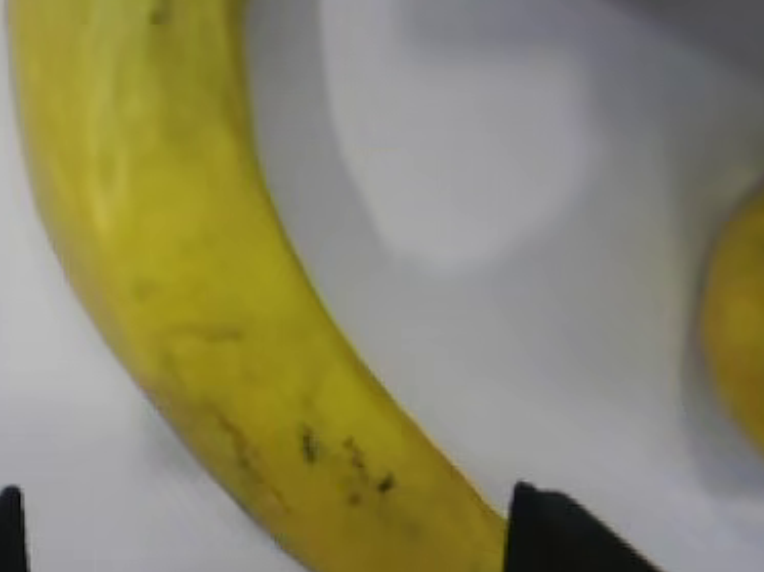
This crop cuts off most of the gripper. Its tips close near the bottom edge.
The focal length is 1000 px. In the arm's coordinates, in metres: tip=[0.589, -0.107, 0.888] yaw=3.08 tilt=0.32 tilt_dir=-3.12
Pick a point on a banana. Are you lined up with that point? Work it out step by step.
Banana: pixel (211, 304)
Spot straight below the gripper: (177, 415)
Offset right in the picture: about 0.006 m
Offset up in the picture: about 0.017 m
Picture right, in the arm's axes = (cos(yaw), sin(yaw)) = (cos(3.08), sin(3.08)) = (-0.998, 0.062)
Picture up, in the arm's axes = (-sin(yaw), cos(yaw)) = (-0.062, -0.998)
Move = offset right * picture right + offset up * picture up = 0.006 * (-0.998, 0.062) + 0.017 * (-0.062, -0.998) = (-0.007, -0.017) m
Goal = tip + move = (0.589, -0.107) + (-0.007, -0.017) = (0.582, -0.124) m
Length of the move = sqrt((-0.007)^2 + (-0.017)^2) = 0.018 m
Lined up (within 0.02 m)? 0.018 < 0.02, so yes
